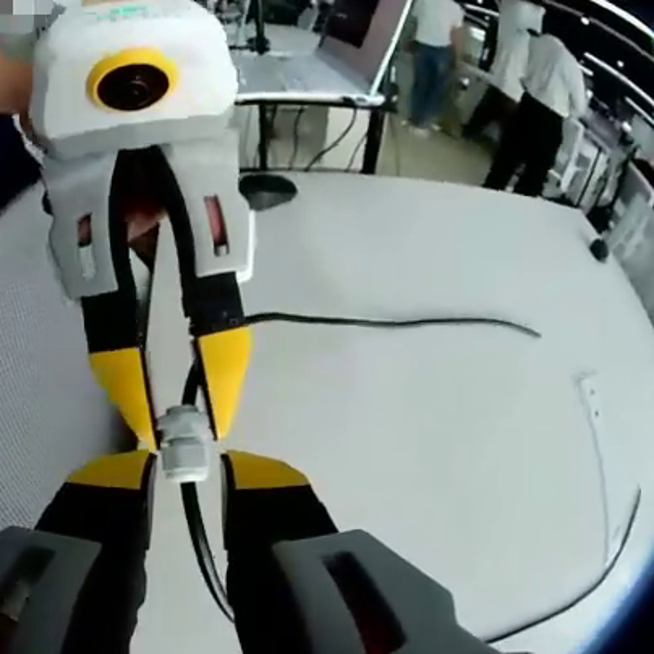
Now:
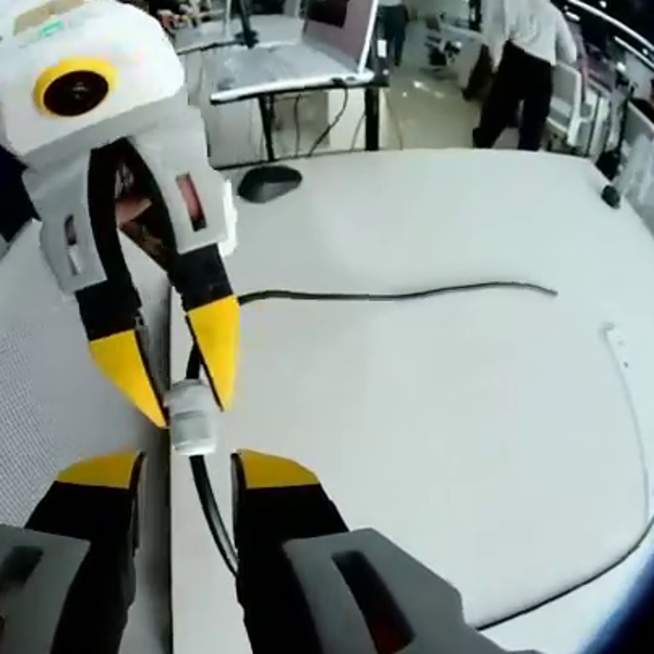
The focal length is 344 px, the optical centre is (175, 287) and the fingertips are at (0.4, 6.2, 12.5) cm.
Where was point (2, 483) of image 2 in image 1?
out of view
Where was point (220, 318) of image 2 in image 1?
[231, 347]
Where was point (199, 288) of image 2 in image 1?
[213, 315]
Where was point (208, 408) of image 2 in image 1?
[204, 435]
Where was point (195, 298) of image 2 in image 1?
[206, 324]
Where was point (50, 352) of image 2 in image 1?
[23, 338]
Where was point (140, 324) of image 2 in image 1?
[143, 341]
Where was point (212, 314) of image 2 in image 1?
[223, 343]
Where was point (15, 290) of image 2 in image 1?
out of view
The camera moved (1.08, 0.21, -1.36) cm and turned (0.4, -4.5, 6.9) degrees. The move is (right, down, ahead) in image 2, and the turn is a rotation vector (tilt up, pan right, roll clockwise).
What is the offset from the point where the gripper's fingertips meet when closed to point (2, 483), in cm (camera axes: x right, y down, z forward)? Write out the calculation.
Match in image 1: out of view, so can't triangulate
Estimated depth ≈ 18.8 cm
Right of the camera ≈ -12.0 cm
Down from the camera ≈ 13.5 cm
Offset = (right, down, depth) - fingertips = (-12.0, 13.5, 18.8) - (0.4, 6.2, 12.5) = (-12.4, 7.3, 6.3) cm
Between the fingers? no
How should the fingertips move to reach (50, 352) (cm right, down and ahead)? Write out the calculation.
Match in image 1: (23, 338)
Lens distortion: too large to triangulate
Estimated depth ≈ 27.5 cm
Right of the camera ≈ -10.6 cm
Down from the camera ≈ 5.4 cm
Offset = (right, down, depth) - fingertips = (-10.6, 5.4, 27.5) - (0.4, 6.2, 12.5) = (-11.0, -0.8, 15.0) cm
Between the fingers? no
